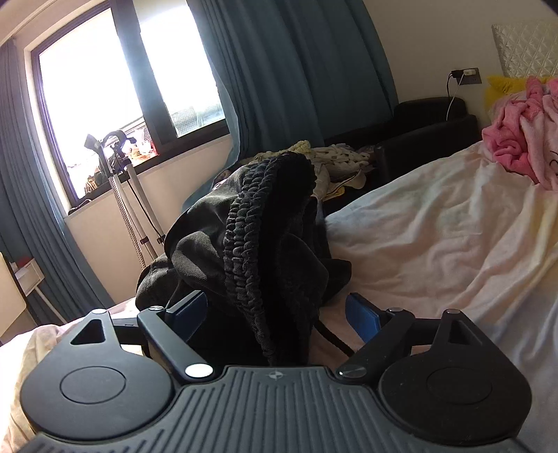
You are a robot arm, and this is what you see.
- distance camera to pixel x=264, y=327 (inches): 6
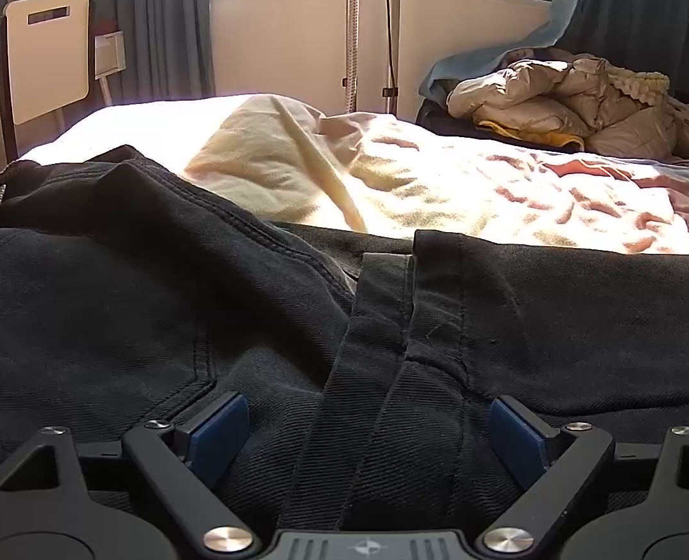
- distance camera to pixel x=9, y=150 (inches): 41
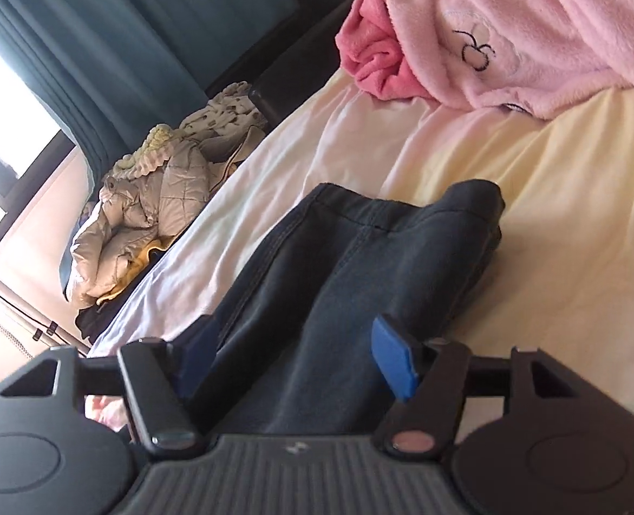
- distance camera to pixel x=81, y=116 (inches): 49
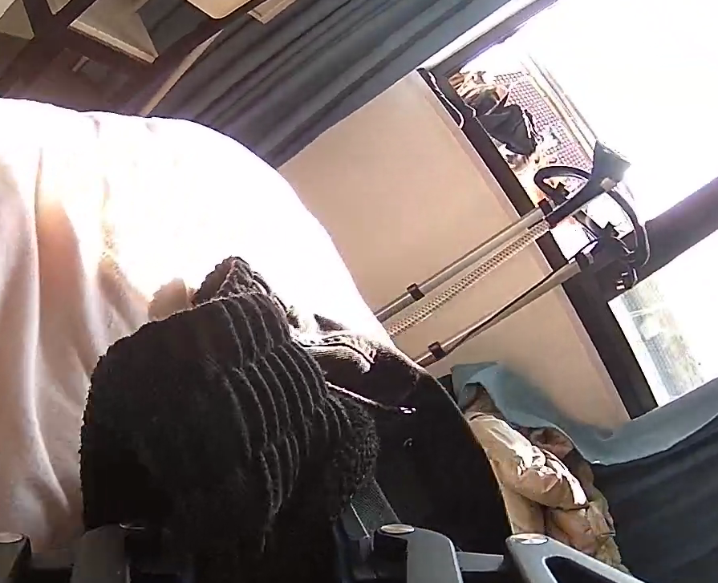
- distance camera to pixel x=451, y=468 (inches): 18
